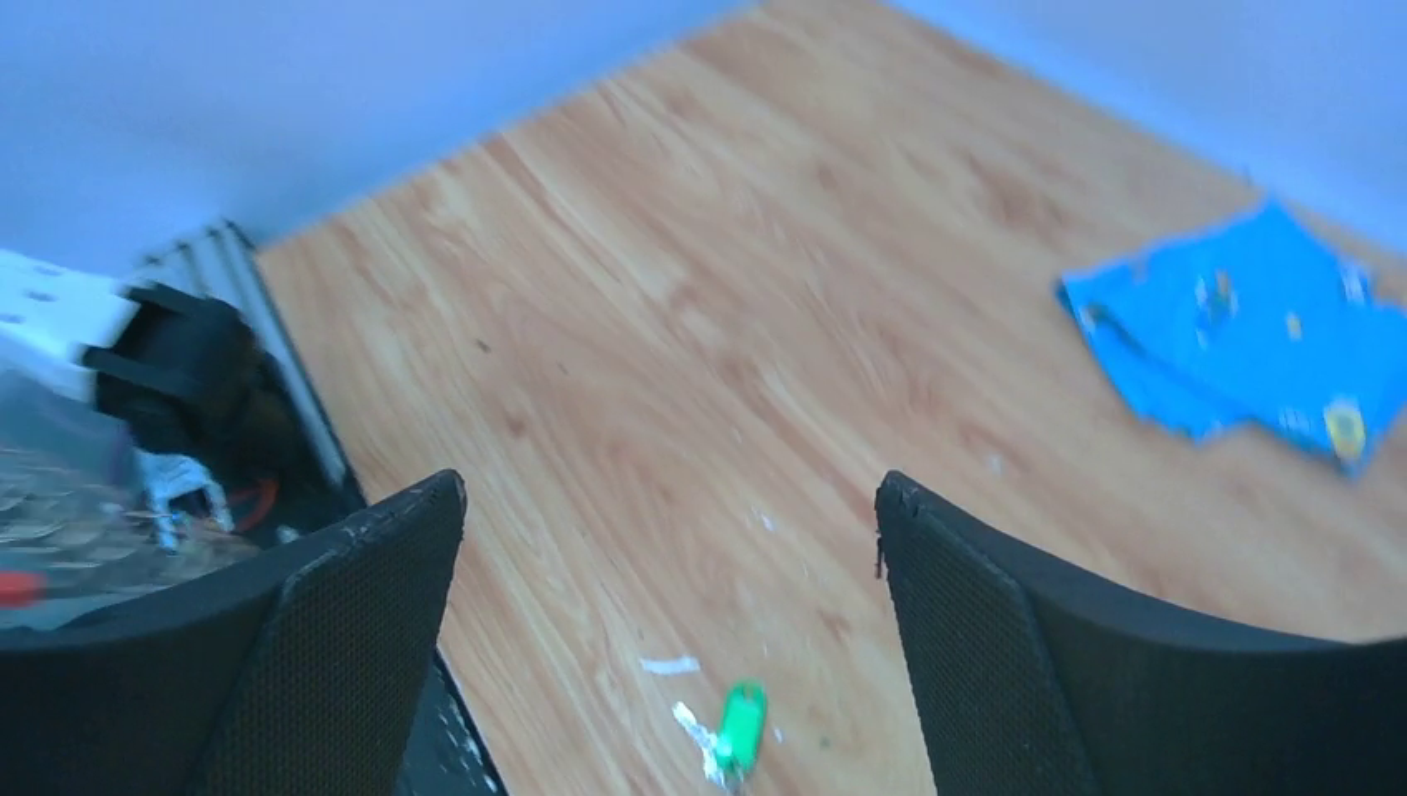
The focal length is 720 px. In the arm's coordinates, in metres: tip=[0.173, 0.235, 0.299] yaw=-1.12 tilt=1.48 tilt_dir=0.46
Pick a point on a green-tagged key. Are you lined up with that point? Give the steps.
Green-tagged key: at (745, 708)
Where the gripper would land, going straight down: (741, 734)
Offset right in the picture ~ 0.003 m
Offset up in the picture ~ 0.013 m
Picture right, in the arm's axes = (cos(yaw), sin(yaw)) = (cos(-1.12), sin(-1.12)) = (0.436, -0.900)
Picture up, in the arm's axes = (-sin(yaw), cos(yaw)) = (0.900, 0.436)
Move = offset right * picture right + offset up * picture up = 0.003 * (0.436, -0.900) + 0.013 * (0.900, 0.436) = (0.013, 0.003) m
Target = tip + move = (0.173, 0.235) + (0.013, 0.003) = (0.186, 0.238) m
Length of the move = sqrt(0.013**2 + 0.003**2) = 0.013 m
Lined up (within 0.02 m)? 0.013 < 0.02, so yes
